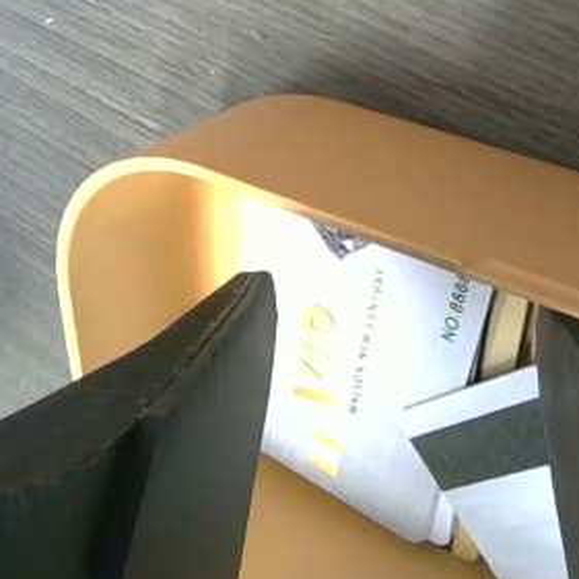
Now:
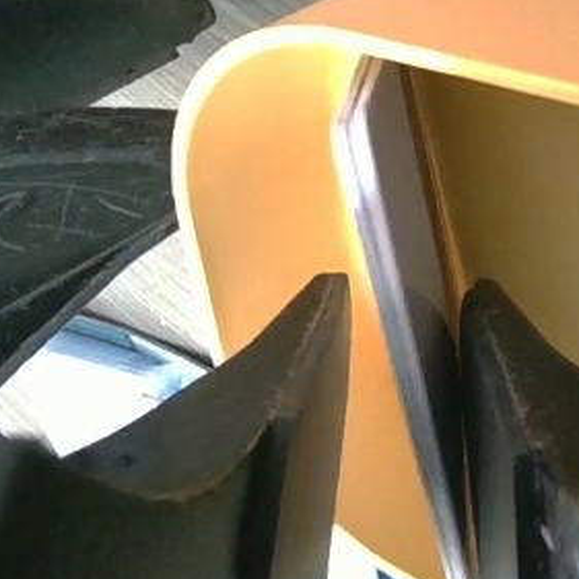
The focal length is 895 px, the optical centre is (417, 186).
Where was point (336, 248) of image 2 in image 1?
hidden
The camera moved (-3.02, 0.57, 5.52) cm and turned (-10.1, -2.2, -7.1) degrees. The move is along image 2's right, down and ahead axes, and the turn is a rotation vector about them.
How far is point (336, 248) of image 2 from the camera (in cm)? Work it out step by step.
Same point in image 1: hidden, so can't triangulate
Depth ≈ 15.5 cm
